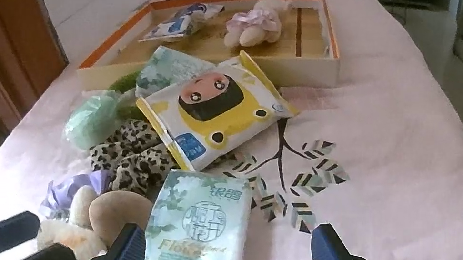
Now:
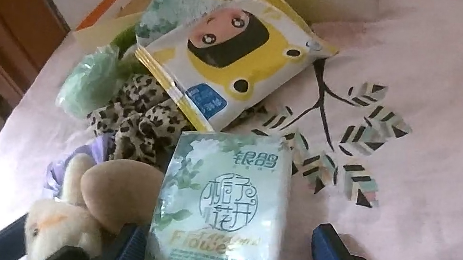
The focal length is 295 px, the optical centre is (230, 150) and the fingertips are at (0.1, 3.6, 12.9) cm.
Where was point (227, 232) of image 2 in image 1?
[201, 242]
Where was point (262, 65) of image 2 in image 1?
[236, 121]
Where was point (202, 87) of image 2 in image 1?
[188, 136]
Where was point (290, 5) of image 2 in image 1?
[264, 72]
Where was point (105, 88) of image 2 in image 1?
[106, 126]
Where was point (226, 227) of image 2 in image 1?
[201, 239]
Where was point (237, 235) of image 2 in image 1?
[209, 245]
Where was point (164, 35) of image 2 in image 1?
[161, 90]
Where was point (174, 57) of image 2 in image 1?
[167, 109]
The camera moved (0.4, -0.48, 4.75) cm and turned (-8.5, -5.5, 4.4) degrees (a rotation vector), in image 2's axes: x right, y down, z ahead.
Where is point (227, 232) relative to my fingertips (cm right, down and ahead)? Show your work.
Match in image 1: (201, 242)
Lens distortion: too large to triangulate
Estimated depth ≈ 11.2 cm
Right of the camera = (x − centre x) × depth ÷ focal length = (227 − 230) × 11.2 ÷ 295 = -0.1 cm
Down from the camera = (y − centre y) × depth ÷ focal length = (232 − 150) × 11.2 ÷ 295 = 3.1 cm
Offset = (right, down, depth) − fingertips = (-0.1, 3.1, 11.2) − (0.1, 3.6, 12.9) = (-0.2, -0.5, -1.7) cm
Is that point where the fingertips would close? yes
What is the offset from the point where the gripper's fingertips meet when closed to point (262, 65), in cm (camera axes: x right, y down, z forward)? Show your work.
Match in image 1: (236, 121)
Lens distortion: small
Without the rotation = (236, 121) rotated by (8.5, 5.5, -4.4) degrees = (261, 74)
Disparity in y = 74 − 65 = 9 px, too small to triangulate
Estimated depth ≈ 17.0 cm
Right of the camera ≈ 1.9 cm
Down from the camera ≈ -5.1 cm
Offset = (right, down, depth) − fingertips = (1.9, -5.1, 17.0) − (0.1, 3.6, 12.9) = (1.8, -8.7, 4.1) cm
Is that point where the fingertips would close? no
